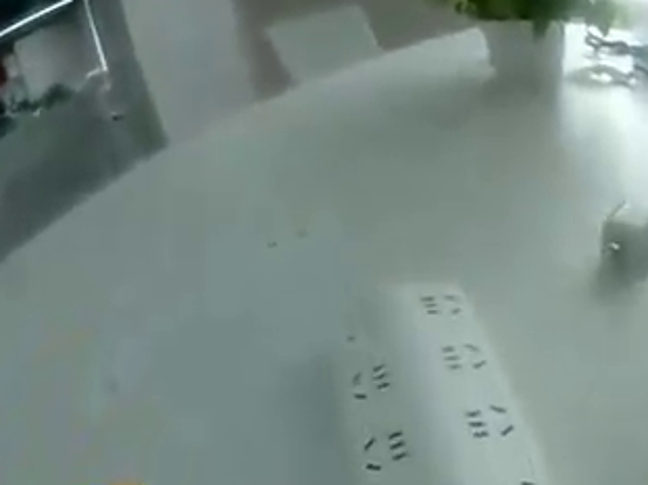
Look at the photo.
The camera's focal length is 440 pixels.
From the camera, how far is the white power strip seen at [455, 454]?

0.175 m

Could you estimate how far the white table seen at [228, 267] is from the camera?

0.394 m

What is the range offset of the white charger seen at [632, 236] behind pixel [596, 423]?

0.085 m

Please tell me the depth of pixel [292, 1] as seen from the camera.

2.435 m

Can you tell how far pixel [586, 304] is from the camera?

0.264 m

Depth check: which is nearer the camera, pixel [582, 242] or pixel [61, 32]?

pixel [582, 242]

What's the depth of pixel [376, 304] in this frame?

0.275 m

